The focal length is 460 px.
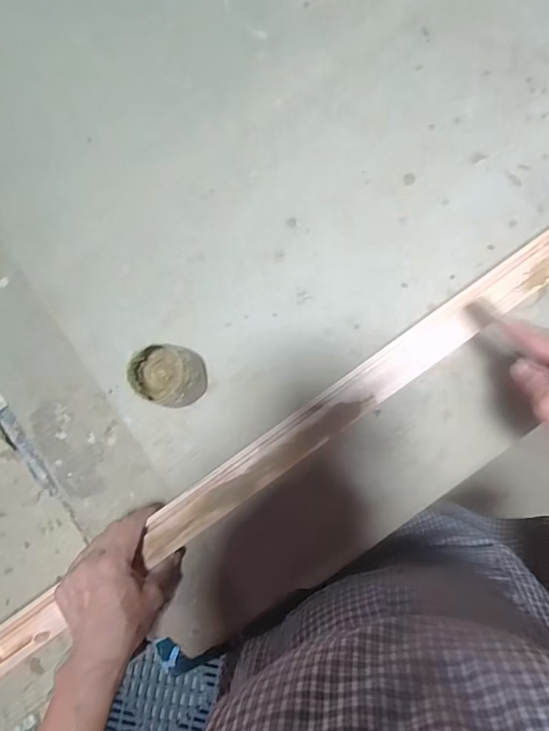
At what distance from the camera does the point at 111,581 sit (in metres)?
0.377

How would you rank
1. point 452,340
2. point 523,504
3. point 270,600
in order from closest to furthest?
1. point 452,340
2. point 270,600
3. point 523,504

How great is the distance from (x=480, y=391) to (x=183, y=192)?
398 mm

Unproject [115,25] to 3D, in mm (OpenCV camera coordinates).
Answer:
(-191, -412, 588)

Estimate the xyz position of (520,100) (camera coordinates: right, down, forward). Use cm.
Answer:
(27.4, -29.3, 50.1)

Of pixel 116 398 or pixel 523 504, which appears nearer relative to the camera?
pixel 116 398

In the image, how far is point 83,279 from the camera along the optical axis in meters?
0.533

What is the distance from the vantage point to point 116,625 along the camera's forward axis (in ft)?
1.214

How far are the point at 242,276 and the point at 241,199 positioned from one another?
3.60 inches

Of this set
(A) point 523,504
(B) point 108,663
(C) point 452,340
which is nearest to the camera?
(B) point 108,663

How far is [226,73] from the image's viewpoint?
1.820 ft

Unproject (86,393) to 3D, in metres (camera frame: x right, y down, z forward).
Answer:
(-0.209, 0.033, 0.531)

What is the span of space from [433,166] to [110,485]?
0.501 meters

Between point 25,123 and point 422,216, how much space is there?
478 millimetres

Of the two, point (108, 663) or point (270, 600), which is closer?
point (108, 663)

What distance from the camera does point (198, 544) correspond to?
0.486m

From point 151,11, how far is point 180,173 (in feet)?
0.720

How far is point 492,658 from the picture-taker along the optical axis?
0.240m

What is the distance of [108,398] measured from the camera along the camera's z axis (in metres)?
0.526

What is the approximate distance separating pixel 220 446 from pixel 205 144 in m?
0.348

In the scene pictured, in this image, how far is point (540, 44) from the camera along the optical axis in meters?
0.506

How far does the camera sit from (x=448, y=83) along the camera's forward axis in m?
0.517

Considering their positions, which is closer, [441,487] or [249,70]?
[441,487]
